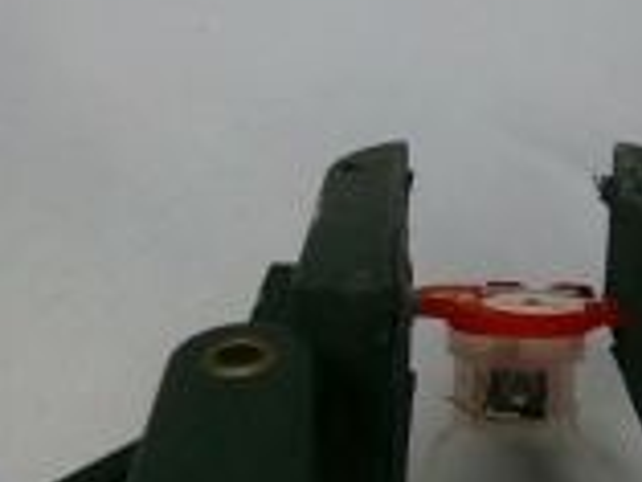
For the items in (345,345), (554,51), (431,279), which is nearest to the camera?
(345,345)

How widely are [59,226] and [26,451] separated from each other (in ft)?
0.128

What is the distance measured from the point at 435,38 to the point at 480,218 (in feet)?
0.140

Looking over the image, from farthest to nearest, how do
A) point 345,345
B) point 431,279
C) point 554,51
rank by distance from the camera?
point 554,51 > point 431,279 > point 345,345

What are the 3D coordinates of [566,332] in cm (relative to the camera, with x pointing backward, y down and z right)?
(-8.2, 0.9, 2.3)

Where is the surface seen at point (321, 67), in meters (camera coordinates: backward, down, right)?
(-0.167, -0.033, 0.000)

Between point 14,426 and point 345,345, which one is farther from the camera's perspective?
point 14,426

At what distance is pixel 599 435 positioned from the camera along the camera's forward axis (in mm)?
100

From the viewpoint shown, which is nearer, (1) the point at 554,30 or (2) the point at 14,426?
(2) the point at 14,426

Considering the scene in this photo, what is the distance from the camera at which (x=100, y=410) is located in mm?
137

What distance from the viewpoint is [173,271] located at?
0.148 metres

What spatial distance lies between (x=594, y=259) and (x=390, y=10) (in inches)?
2.69

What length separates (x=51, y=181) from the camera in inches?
6.41

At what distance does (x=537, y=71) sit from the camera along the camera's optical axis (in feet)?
0.518

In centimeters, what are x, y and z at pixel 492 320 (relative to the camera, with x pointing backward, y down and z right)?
(-8.3, 0.7, 1.6)

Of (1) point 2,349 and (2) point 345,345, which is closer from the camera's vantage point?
(2) point 345,345

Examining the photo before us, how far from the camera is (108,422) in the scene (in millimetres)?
135

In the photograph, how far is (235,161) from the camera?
158 mm

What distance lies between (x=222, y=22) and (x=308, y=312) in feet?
0.383

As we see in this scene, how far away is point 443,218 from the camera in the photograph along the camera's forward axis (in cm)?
14.4

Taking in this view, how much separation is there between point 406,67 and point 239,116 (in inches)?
1.26

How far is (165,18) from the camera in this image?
18.2 centimetres

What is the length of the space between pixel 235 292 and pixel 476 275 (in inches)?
1.50
